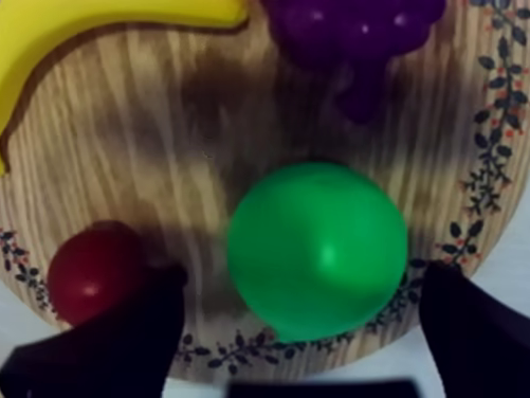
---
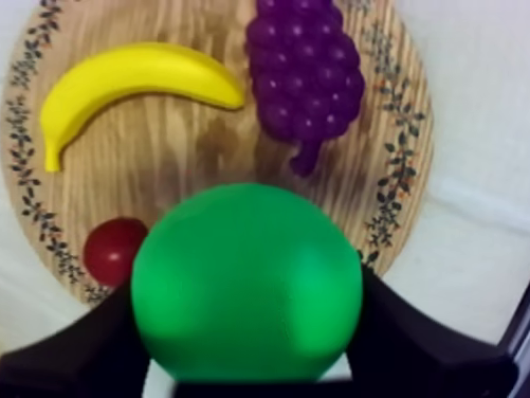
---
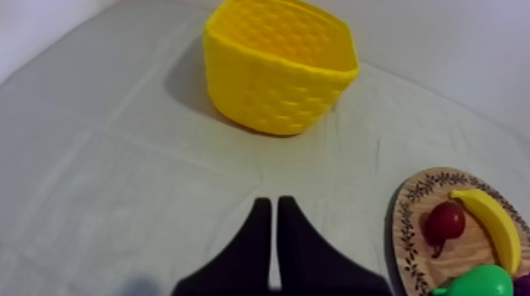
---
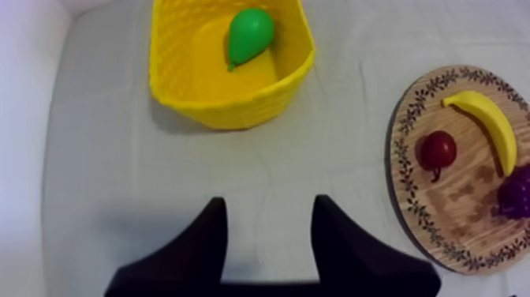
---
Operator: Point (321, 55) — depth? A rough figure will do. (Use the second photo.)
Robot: It's roughly 0.23 meters from the lens.
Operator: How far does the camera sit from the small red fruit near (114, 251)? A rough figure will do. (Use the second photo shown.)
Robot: About 0.26 meters.
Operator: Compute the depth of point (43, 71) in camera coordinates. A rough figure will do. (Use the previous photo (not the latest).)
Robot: It's about 0.42 meters away.
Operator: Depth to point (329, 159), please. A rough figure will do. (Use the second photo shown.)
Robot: That's 0.29 meters.
